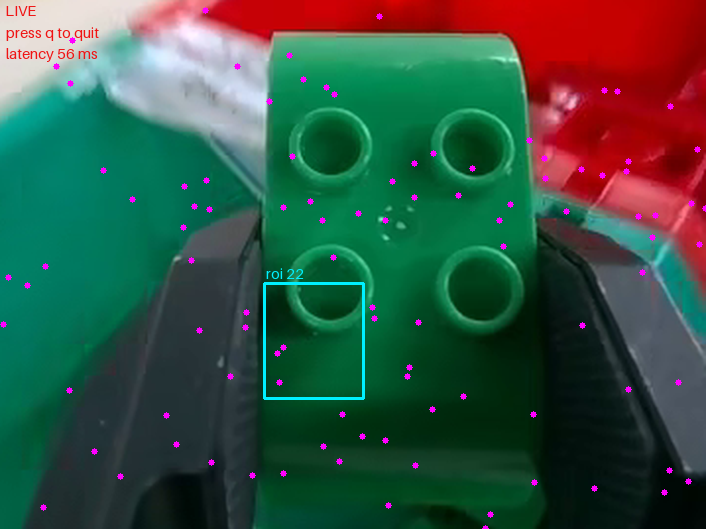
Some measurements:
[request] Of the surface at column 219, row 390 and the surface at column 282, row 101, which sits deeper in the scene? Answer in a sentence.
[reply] The surface at column 282, row 101 is farther.
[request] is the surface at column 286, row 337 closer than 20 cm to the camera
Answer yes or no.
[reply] Yes.
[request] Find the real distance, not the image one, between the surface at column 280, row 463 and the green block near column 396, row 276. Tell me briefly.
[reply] About 2.4 cm apart.
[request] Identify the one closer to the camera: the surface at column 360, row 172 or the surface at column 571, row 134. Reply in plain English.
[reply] The surface at column 360, row 172, by the look of it.
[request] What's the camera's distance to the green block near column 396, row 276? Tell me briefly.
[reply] 8.7 cm or so.
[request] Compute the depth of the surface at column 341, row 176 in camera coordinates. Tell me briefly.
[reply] Depth: 8.8 cm.
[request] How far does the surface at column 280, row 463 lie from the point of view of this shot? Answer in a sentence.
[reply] The depth is 8.7 cm.
